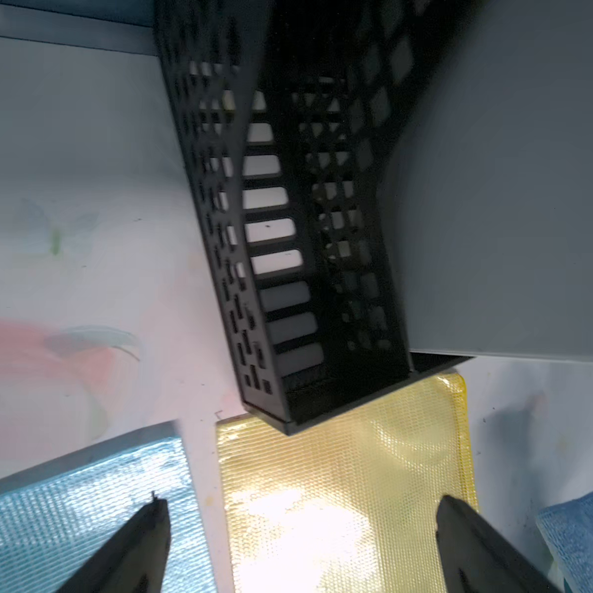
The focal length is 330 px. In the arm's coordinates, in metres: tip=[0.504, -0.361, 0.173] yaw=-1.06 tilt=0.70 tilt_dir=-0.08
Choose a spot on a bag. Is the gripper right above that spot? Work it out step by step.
Bag: at (346, 502)
Where the gripper would land: (210, 408)
Error right in the image ≈ 0.109 m
Error up in the image ≈ -0.078 m
Image right, in the arm's axes = (cos(yaw), sin(yaw)) = (cos(-1.06), sin(-1.06)) = (0.489, -0.872)
Image up, in the arm's axes = (-sin(yaw), cos(yaw)) = (0.872, 0.489)
Move = error right × image right + error up × image up = 0.109 × (0.489, -0.872) + (-0.078) × (0.872, 0.489) = (-0.015, -0.133) m
Target = tip + move = (0.504, -0.361) + (-0.015, -0.133) = (0.489, -0.494) m
Length of the move = √((-0.015)² + (-0.133)²) = 0.134 m
Lined up (within 0.02 m)? 0.134 ≥ 0.02, so no
